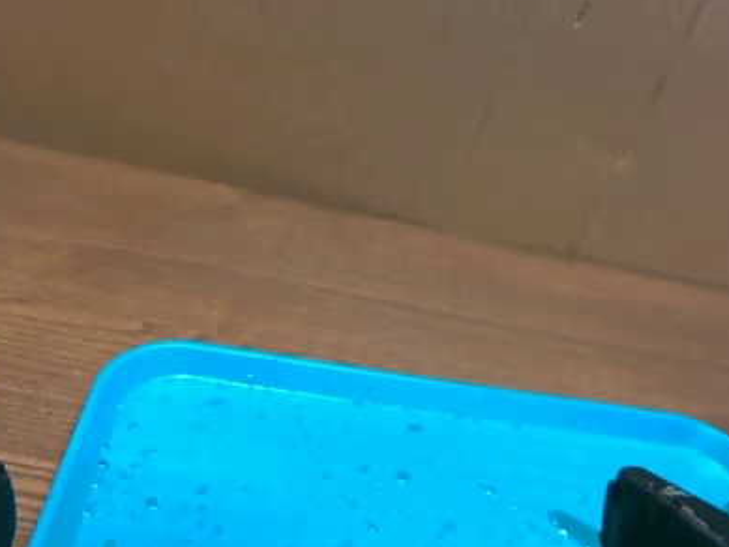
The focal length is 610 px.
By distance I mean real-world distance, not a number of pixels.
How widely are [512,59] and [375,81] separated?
0.12 meters

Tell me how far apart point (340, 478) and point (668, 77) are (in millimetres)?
482

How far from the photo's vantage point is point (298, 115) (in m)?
0.58

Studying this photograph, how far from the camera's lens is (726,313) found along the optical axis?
2.132 ft

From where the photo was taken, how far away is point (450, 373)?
429 millimetres

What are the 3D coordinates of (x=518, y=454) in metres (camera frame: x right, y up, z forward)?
(0.090, -0.108, 0.370)

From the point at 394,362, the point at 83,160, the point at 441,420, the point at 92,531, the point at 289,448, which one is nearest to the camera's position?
the point at 92,531

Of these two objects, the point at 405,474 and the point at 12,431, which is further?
the point at 405,474

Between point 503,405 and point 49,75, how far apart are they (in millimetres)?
502

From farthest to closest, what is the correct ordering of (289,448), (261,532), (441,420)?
(441,420) → (289,448) → (261,532)

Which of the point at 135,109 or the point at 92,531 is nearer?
the point at 92,531

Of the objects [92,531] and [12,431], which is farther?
[12,431]

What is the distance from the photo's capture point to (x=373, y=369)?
37.9 centimetres

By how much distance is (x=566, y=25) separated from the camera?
21.49 inches

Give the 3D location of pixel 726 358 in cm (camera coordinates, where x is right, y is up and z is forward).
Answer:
(31.8, -7.6, 56.5)

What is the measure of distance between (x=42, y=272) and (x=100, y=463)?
0.595 ft

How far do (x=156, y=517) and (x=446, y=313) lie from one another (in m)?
0.30

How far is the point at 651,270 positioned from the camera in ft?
2.28

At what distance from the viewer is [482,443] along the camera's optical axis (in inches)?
14.54

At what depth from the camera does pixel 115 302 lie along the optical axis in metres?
0.39

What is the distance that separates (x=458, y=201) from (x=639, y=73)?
0.646 ft

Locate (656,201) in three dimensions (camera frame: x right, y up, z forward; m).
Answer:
(0.295, 0.073, 0.646)

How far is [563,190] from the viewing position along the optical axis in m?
0.63
